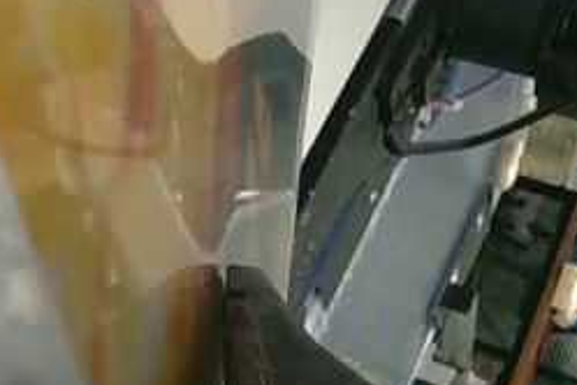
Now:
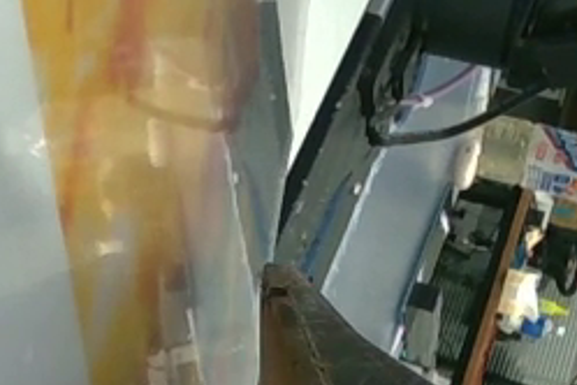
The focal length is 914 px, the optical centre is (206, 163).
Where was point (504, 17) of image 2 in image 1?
[532, 26]
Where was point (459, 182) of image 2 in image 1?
[500, 182]
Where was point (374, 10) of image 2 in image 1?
[394, 14]
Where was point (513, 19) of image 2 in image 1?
[542, 29]
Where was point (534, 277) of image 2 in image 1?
out of view
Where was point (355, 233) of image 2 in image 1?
[374, 238]
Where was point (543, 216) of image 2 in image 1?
out of view
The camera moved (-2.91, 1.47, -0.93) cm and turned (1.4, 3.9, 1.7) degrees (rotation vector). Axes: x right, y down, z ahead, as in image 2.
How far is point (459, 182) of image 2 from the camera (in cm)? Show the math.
In image 1: (500, 182)
Lens distortion: small
With the camera's turn undone = (500, 182) rotated by (-1.4, -3.9, -1.7) degrees = (434, 196)
Disparity in x = 434 - 459 = -25 px
Pixels from centre = 434 - 206 = 228 px
Depth = (focal length * move right - pixels from centre * move ahead) / disparity = (914 * (-2.91) - 228 * (-0.93)) / (-25) = (-2659.74 - (-212.04)) / (-25) = -2447.7 / (-25) = 97.9 cm
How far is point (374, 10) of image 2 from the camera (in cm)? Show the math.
In image 1: (394, 14)
Lens distortion: small
With the camera's turn undone = (394, 14) rotated by (-1.4, -3.9, -1.7) degrees = (325, 34)
Disparity in x = 325 - 374 = -49 px
Pixels from centre = 325 - 206 = 119 px
Depth = (focal length * move right - pixels from centre * move ahead) / disparity = (914 * (-2.91) - 119 * (-0.93)) / (-49) = (-2659.74 - (-110.67)) / (-49) = -2549.07 / (-49) = 52.0 cm
